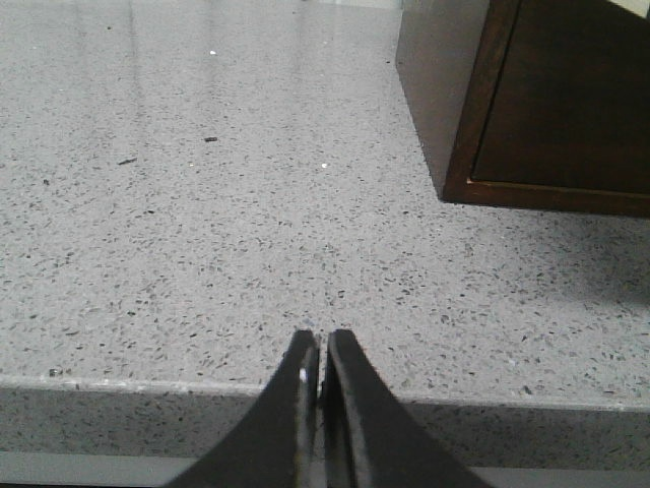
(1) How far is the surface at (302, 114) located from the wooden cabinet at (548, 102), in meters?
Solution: 0.178 meters
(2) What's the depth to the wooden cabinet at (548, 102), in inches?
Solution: 9.3 inches
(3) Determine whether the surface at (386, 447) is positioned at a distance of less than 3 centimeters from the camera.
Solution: no
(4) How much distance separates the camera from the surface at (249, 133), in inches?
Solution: 13.0 inches
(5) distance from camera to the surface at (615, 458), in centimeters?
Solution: 18.4 centimeters
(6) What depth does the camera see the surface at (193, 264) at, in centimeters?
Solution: 21.7 centimeters
